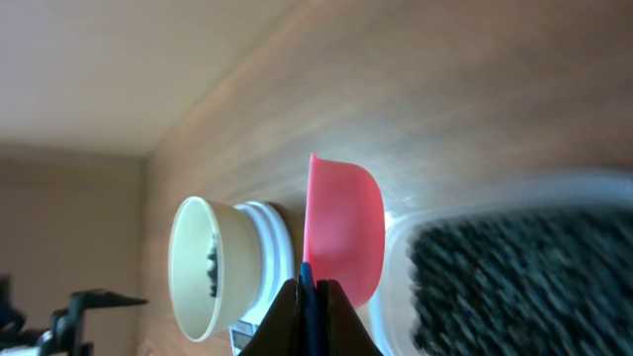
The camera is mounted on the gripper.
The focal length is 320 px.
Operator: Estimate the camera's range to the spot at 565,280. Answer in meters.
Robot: About 0.168 m.
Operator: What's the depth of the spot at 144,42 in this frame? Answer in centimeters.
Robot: 49.0 cm.
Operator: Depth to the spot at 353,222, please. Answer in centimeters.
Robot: Estimated at 12.9 cm.
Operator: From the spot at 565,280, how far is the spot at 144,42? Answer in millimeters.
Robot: Roughly 571 mm.
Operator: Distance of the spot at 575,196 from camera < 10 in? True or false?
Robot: True
